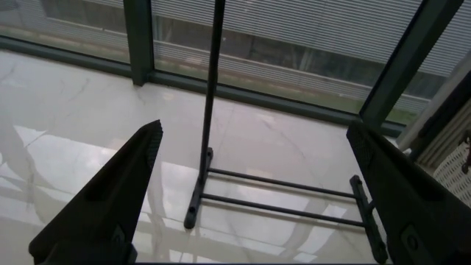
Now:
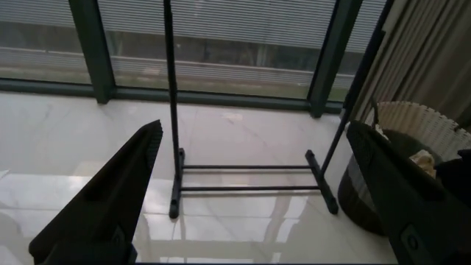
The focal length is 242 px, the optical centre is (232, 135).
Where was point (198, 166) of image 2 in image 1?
[225, 172]
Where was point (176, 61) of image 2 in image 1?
[220, 54]
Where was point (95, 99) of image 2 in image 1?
[131, 80]
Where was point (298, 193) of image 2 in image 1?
[337, 227]
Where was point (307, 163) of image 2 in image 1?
[351, 191]
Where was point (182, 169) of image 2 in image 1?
[207, 172]
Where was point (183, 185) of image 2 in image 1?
[205, 191]
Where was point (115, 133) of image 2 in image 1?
[145, 119]
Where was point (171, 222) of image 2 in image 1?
[185, 233]
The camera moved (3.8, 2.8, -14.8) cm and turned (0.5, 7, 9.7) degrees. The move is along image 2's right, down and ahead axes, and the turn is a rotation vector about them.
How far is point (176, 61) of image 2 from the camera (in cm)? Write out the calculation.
Match in image 1: (220, 54)
Lens distortion: small
With the camera's turn undone = (220, 54) rotated by (-0.5, -7, -9.7) degrees = (177, 61)
Shift in x = 177 - 176 = 1 px, too small to triangulate
Depth by eye ≈ 161.6 cm
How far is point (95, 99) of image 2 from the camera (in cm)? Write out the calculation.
Match in image 1: (131, 80)
Lens distortion: small
With the camera's turn undone = (131, 80) rotated by (-0.5, -7, -9.7) degrees = (86, 100)
Shift in x = 86 - 95 = -9 px, too small to triangulate
Depth by eye ≈ 158.1 cm
